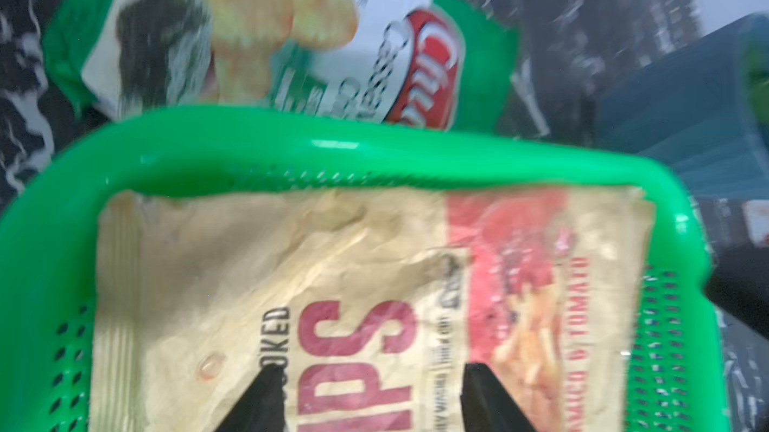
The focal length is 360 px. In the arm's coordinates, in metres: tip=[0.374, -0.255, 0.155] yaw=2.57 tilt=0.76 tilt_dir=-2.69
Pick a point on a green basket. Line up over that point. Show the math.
Green basket: pixel (182, 152)
Where the gripper would land: (308, 327)
Gap right in the picture ≈ -0.052 m
Gap up in the picture ≈ 0.064 m
Picture right, in the arm's axes = (cos(yaw), sin(yaw)) = (cos(2.57), sin(2.57)) = (-0.841, 0.541)
Picture up, in the arm's axes = (-sin(yaw), cos(yaw)) = (-0.541, -0.841)
Move = gap right × picture right + gap up × picture up = -0.052 × (-0.841, 0.541) + 0.064 × (-0.541, -0.841) = (0.009, -0.082) m
New position = tip + move = (0.374, -0.255) + (0.009, -0.082) = (0.383, -0.337) m
Length of the move = √(0.009² + (-0.082)²) = 0.082 m
Lined up before the move (within 0.02 m)? 0.082 ≥ 0.02, so no
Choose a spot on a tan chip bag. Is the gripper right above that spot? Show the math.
Tan chip bag: pixel (359, 287)
Where the gripper would land: (308, 327)
Gap right in the picture ≈ 0.021 m
Gap up in the picture ≈ 0.015 m
Picture right, in the arm's axes = (cos(yaw), sin(yaw)) = (cos(2.57), sin(2.57)) = (-0.841, 0.541)
Picture up, in the arm's axes = (-sin(yaw), cos(yaw)) = (-0.541, -0.841)
Move = gap right × picture right + gap up × picture up = 0.021 × (-0.841, 0.541) + 0.015 × (-0.541, -0.841) = (-0.026, -0.001) m
New position = tip + move = (0.374, -0.255) + (-0.026, -0.001) = (0.348, -0.256) m
Length of the move = √((-0.026)² + (-0.001)²) = 0.026 m
Lined up (within 0.02 m)? 0.026 ≥ 0.02, so no
